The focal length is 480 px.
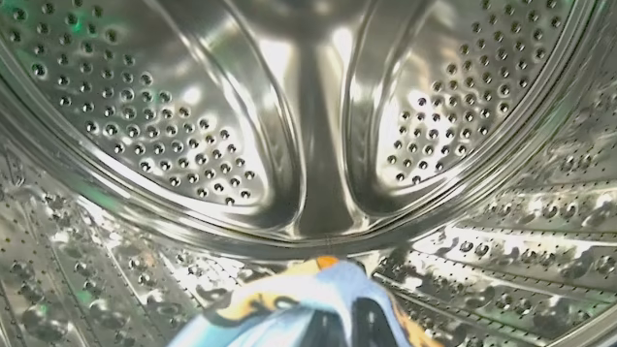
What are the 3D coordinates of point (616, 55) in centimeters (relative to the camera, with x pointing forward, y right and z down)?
(33.9, 22.5, -8.7)

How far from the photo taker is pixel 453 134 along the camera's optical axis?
43.0cm

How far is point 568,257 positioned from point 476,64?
0.18 m

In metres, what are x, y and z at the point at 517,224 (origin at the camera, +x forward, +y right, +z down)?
(0.374, 0.170, 0.042)

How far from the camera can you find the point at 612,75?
1.121ft

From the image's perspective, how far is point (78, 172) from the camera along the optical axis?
0.40m

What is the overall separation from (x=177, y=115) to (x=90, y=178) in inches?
3.31

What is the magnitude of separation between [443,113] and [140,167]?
0.26m

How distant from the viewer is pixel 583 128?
1.177 feet

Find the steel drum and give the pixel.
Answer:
(130, 106)

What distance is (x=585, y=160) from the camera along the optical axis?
1.138 ft

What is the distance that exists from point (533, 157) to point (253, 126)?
23.9 cm

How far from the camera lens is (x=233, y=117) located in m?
0.42

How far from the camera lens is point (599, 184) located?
0.33 metres

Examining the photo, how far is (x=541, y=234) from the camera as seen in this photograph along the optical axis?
35.0 cm
